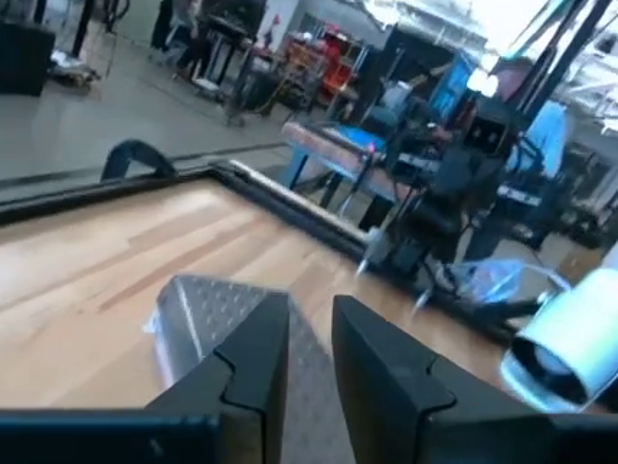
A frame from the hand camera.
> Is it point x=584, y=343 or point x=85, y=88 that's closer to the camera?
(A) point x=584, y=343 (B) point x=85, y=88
(A)
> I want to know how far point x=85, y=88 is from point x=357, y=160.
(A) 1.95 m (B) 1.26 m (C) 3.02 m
(C)
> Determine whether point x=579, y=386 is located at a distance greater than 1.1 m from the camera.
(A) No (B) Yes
(A)
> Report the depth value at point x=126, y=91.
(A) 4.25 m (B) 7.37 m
(A)
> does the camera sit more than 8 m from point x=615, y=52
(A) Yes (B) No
(B)
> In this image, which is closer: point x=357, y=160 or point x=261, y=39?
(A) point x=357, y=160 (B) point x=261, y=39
(A)
